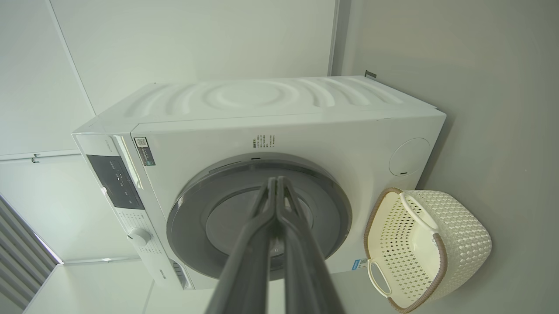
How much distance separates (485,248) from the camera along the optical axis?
1.170 ft
